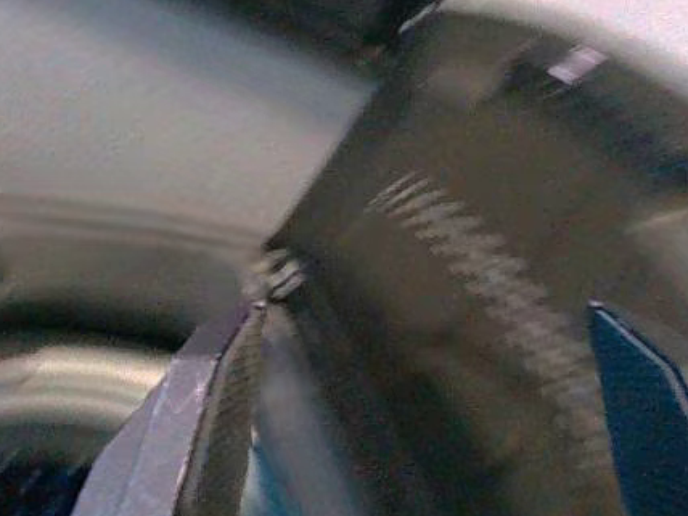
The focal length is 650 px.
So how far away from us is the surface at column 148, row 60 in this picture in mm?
Estimated at 635 mm.

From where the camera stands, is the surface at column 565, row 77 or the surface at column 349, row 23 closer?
The surface at column 565, row 77 is in front.

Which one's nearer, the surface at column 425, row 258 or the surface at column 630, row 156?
The nearer one is the surface at column 630, row 156.

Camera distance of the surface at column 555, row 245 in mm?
It's roughly 371 mm from the lens.

